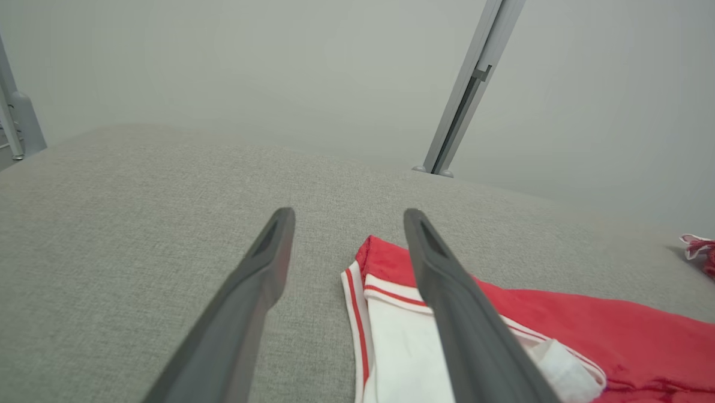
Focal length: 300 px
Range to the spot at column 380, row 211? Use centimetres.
32.3cm
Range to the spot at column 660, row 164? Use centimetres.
73.7cm
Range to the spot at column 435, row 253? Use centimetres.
8.3cm
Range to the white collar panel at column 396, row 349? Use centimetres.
18.1cm
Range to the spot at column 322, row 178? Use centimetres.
36.1cm
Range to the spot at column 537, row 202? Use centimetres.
43.3cm
